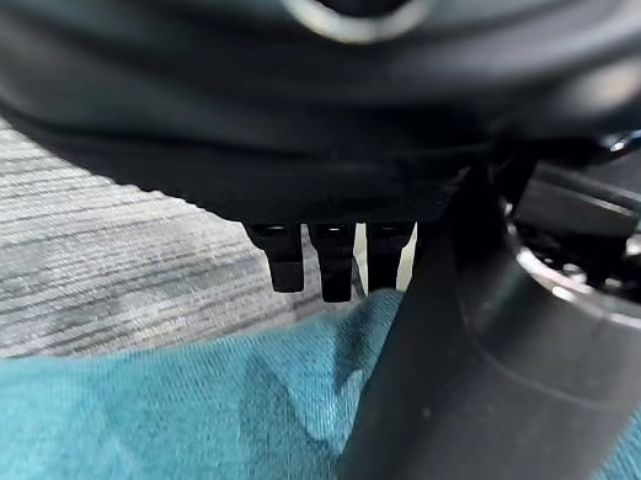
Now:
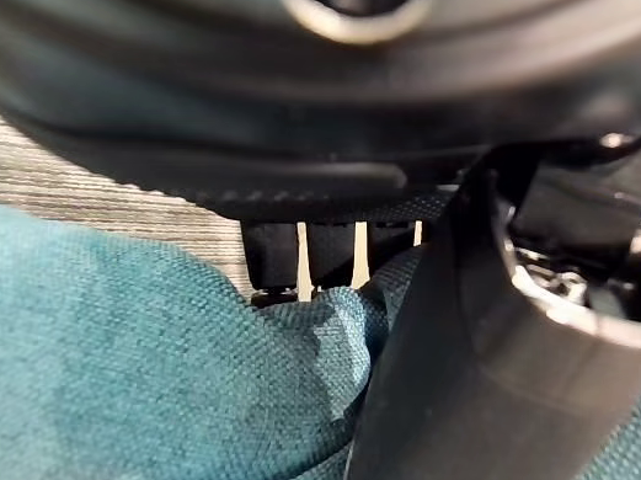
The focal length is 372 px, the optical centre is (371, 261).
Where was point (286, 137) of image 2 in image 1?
on the gripper
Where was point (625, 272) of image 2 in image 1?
on the gripper
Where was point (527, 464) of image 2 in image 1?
moved
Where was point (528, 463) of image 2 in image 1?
moved
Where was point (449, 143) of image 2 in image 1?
on the gripper
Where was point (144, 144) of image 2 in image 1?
on the gripper
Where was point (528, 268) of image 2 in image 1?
moved
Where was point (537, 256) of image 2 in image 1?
moved
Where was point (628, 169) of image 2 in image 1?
moved
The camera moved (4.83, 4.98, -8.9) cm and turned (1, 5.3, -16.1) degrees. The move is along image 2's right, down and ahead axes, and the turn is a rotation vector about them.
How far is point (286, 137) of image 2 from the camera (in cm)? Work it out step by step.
Same point in image 1: it moves with the camera, so can't triangulate
Estimated depth: about 5.9 cm
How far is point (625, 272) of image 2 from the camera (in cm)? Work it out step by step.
Same point in image 1: it moves with the camera, so can't triangulate
Estimated depth: about 6.6 cm
